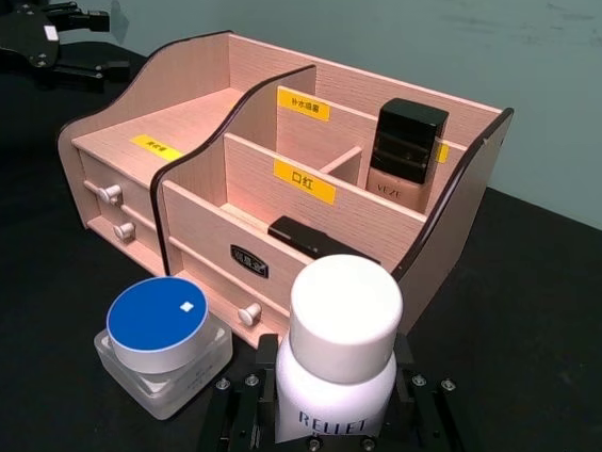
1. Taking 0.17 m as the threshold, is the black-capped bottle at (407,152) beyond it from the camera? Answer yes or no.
Yes
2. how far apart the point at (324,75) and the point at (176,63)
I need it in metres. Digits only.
0.134
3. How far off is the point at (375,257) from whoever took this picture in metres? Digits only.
0.264
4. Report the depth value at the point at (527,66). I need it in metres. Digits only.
0.400
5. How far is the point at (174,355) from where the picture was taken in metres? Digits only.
0.221
